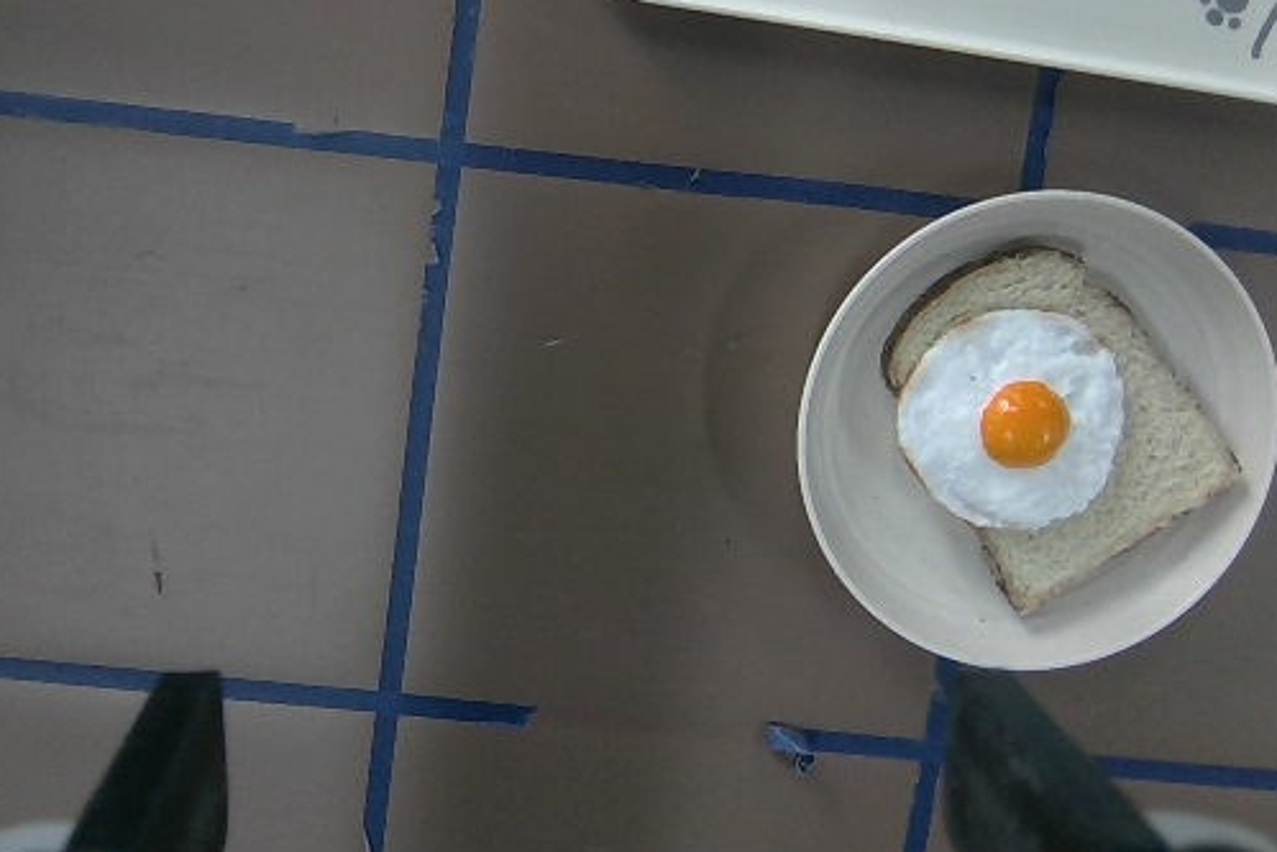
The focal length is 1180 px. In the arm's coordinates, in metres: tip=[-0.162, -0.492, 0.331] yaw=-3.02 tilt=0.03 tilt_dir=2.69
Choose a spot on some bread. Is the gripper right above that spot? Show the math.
Bread: pixel (1173, 464)
Going straight down, the gripper lands at: (494, 315)
Error right in the picture ≈ 0.279 m
Error up in the picture ≈ -0.062 m
Picture right, in the arm's axes = (cos(yaw), sin(yaw)) = (cos(-3.02), sin(-3.02)) = (-0.993, -0.121)
Picture up, in the arm's axes = (-sin(yaw), cos(yaw)) = (0.121, -0.993)
Move = error right × picture right + error up × picture up = 0.279 × (-0.993, -0.121) + (-0.062) × (0.121, -0.993) = (-0.285, 0.028) m
Target = tip + move = (-0.162, -0.492) + (-0.285, 0.028) = (-0.447, -0.464) m
Distance to move = √((-0.285)² + 0.028²) = 0.286 m
Lined up (within 0.02 m)? 0.286 ≥ 0.02, so no
